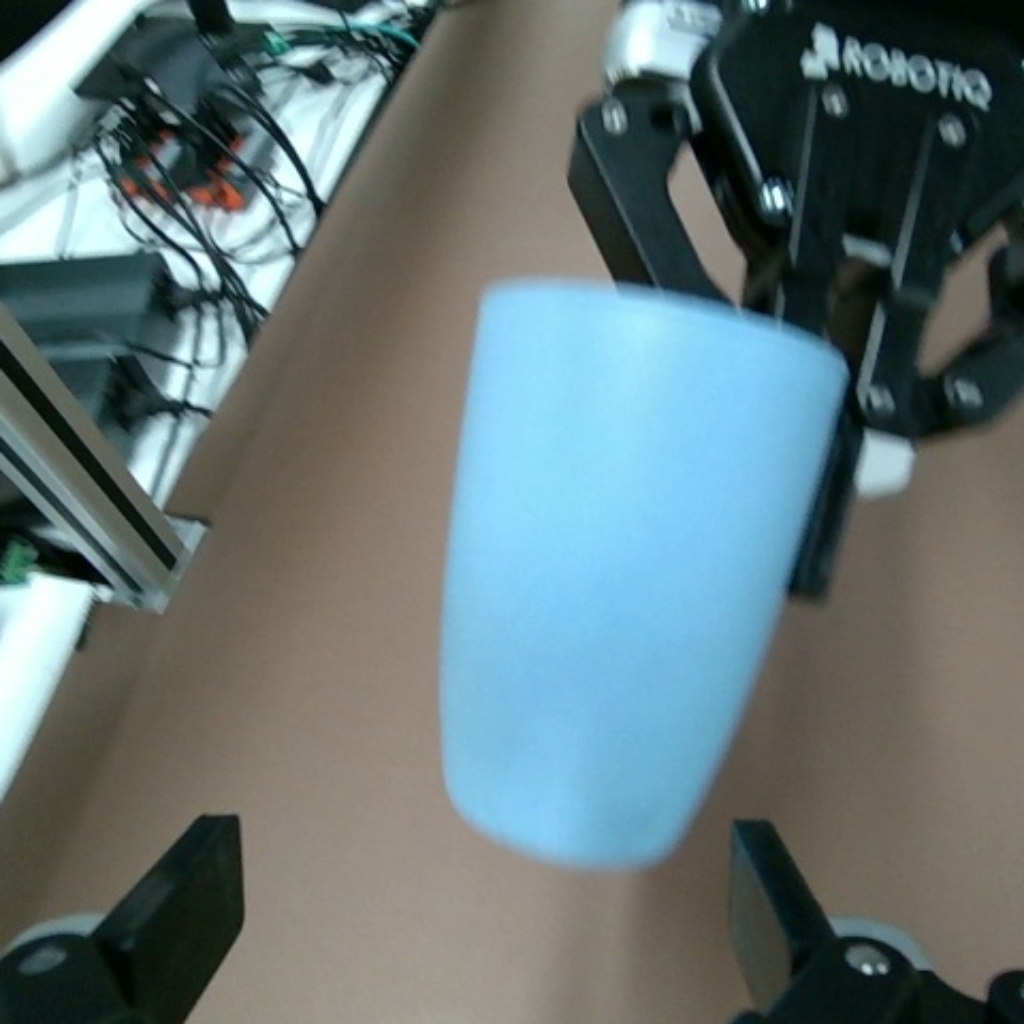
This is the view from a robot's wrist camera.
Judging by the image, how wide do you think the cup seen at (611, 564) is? 7.4 centimeters, roughly.
